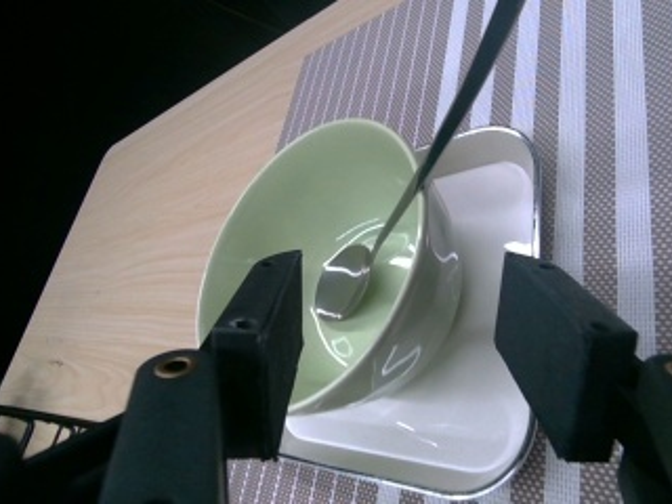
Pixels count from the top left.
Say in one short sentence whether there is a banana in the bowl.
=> No, there is no banana in the bowl.
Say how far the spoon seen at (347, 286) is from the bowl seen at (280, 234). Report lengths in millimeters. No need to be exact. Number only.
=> 44
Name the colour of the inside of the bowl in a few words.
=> Pale green
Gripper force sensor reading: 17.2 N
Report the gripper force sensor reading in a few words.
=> 17.2 N
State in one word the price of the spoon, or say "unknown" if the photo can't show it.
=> Unknown
